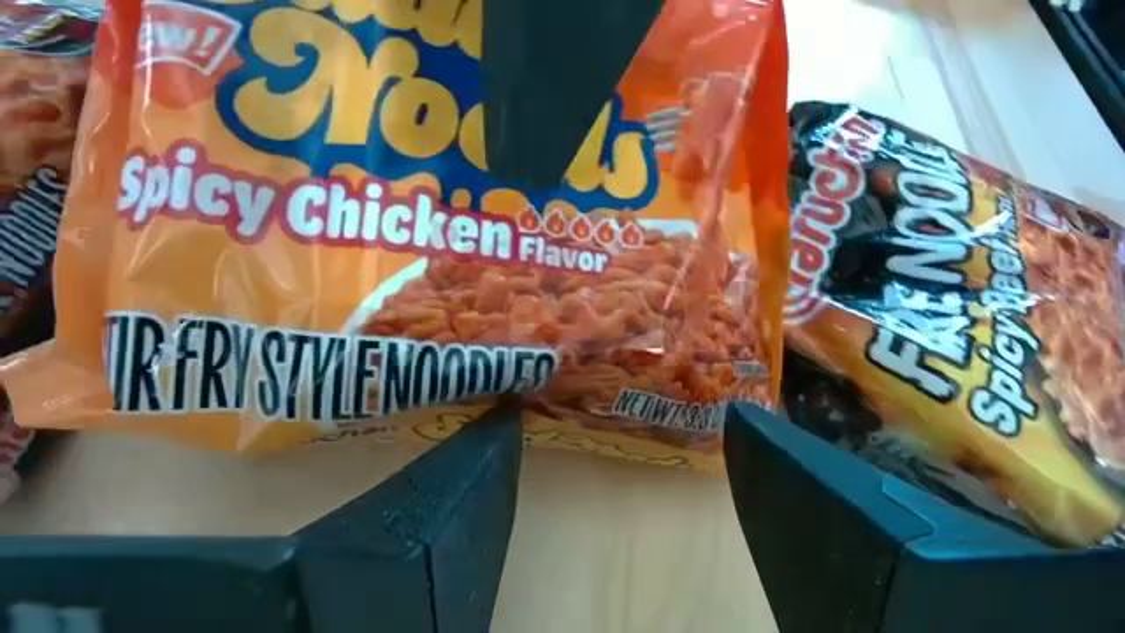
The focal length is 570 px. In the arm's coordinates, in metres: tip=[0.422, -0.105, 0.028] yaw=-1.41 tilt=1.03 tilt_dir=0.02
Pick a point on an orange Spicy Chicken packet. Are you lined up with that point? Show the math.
Orange Spicy Chicken packet: at (438, 247)
Going straight down, the gripper lands at: (620, 421)
Offset right in the image ~ -0.038 m
Offset up in the image ~ 0.012 m
Image right, in the arm's axes = (cos(yaw), sin(yaw)) = (cos(-1.41), sin(-1.41)) = (0.160, -0.987)
Image up, in the arm's axes = (-sin(yaw), cos(yaw)) = (0.987, 0.160)
Move = offset right * image right + offset up * image up = -0.038 * (0.160, -0.987) + 0.012 * (0.987, 0.160) = (0.006, 0.039) m
Target = tip + move = (0.422, -0.105) + (0.006, 0.039) = (0.428, -0.066) m
Length of the move = sqrt(0.006**2 + 0.039**2) = 0.039 m
Lined up (within 0.02 m)? 0.039 >= 0.02, so no
